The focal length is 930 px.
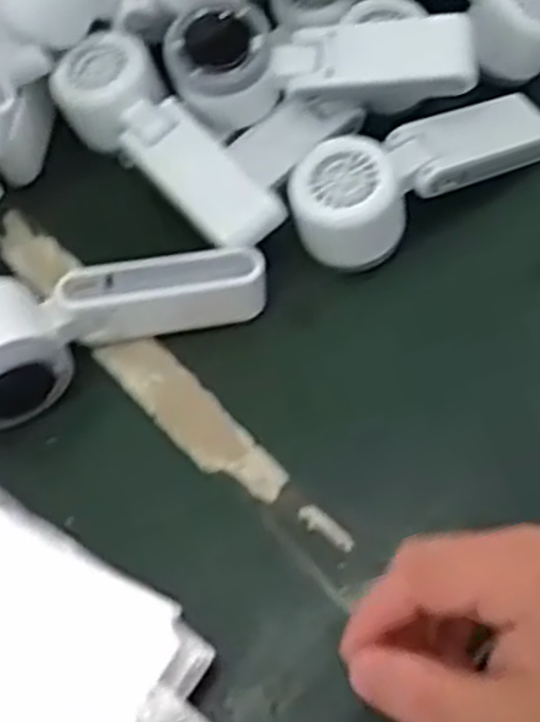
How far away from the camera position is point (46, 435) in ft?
1.59

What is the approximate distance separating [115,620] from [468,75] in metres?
0.32

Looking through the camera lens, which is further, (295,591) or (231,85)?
(231,85)

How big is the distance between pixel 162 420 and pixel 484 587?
20.3 centimetres

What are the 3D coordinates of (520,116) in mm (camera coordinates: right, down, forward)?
(148, -144, 528)

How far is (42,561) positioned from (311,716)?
0.13 m

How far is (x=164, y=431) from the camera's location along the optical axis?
481 mm

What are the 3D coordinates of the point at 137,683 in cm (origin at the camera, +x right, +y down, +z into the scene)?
(-5.2, 12.5, 39.5)

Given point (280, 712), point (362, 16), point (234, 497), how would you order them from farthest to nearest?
point (362, 16) → point (234, 497) → point (280, 712)

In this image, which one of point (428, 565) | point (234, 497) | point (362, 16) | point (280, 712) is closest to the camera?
point (428, 565)

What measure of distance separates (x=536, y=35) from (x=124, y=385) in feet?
1.00

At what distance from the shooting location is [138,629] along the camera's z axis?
404mm

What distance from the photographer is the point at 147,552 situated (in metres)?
0.47

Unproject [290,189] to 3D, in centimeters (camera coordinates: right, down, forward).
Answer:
(1.1, -9.1, 48.6)

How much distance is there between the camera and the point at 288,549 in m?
0.45

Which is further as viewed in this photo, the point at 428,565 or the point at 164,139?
the point at 164,139

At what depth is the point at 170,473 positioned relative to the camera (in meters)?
0.47

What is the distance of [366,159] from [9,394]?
21.4 centimetres

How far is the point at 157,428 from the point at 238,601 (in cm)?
9.3

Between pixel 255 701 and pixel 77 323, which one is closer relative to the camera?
pixel 255 701

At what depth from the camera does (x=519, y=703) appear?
13.04 inches

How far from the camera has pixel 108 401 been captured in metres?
0.49

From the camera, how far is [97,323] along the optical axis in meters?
0.48
